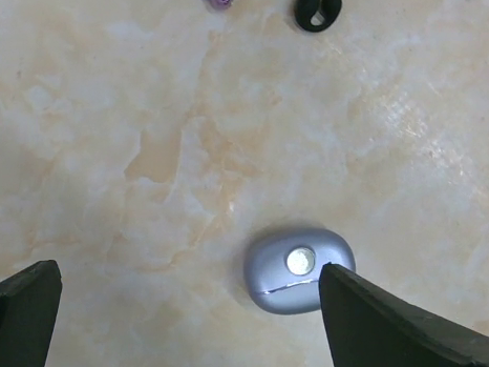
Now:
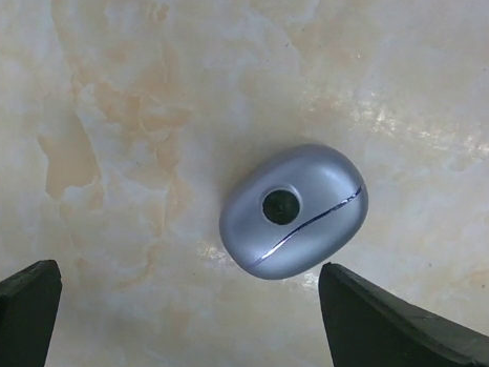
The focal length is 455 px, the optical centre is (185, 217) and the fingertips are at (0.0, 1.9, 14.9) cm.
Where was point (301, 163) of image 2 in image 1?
[323, 240]
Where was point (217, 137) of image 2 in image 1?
[269, 197]
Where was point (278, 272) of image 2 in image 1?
[274, 306]
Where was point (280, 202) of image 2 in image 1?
[300, 258]
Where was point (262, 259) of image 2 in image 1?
[268, 292]
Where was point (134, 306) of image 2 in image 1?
[141, 290]
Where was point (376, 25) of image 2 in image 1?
[398, 180]
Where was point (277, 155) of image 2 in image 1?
[304, 228]
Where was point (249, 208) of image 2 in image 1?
[275, 253]
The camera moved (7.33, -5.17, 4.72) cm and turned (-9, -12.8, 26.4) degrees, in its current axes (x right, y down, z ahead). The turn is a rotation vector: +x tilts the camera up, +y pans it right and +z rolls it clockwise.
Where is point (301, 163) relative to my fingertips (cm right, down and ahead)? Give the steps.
Match in image 1: (323, 240)
Lens distortion: small
Corrected for the turn = (323, 240) rotated by (9, 12.8, -26.4) degrees = (422, 73)
Shift in x = 422 − 301 = 121 px
Pixels from centre = 422 − 185 = 237 px
Depth = (focal length × move right − pixels from centre × move ahead) / shift = (455 × 7.33 − 237 × 4.72) / 121 = (3335.15 − 1118.64) / 121 = 2216.51 / 121 = 18.3 cm
Right of the camera = (x − centre x) × depth / focal length = (301 − 185) × 18.3 / 455 = 4.7 cm
Down from the camera = (y − centre y) × depth / focal length = (163 − 217) × 18.3 / 455 = -2.2 cm
Offset = (right, down, depth) − fingertips = (4.7, -2.2, 18.3) − (0.0, 1.9, 14.9) = (4.7, -4.1, 3.4) cm
If I closed now, would that point be between the fingertips? no
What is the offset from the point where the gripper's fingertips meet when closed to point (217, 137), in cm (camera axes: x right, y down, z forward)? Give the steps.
Match in image 1: (269, 197)
Lens distortion: small
Corrected for the turn = (269, 197) rotated by (9, 12.8, -26.4) degrees = (344, 59)
Shift in x = 344 − 217 = 127 px
Pixels from centre = 344 − 185 = 159 px
Depth = (focal length × move right − pixels from centre × move ahead) / shift = (455 × 7.33 − 159 × 4.72) / 127 = (3335.15 − 750.48) / 127 = 2584.67 / 127 = 20.4 cm
Right of the camera = (x − centre x) × depth / focal length = (217 − 185) × 20.4 / 455 = 1.4 cm
Down from the camera = (y − centre y) × depth / focal length = (137 − 217) × 20.4 / 455 = -3.6 cm
Offset = (right, down, depth) − fingertips = (1.4, -3.6, 20.4) − (0.0, 1.9, 14.9) = (1.4, -5.5, 5.5) cm
If I closed now, would that point be between the fingertips? no
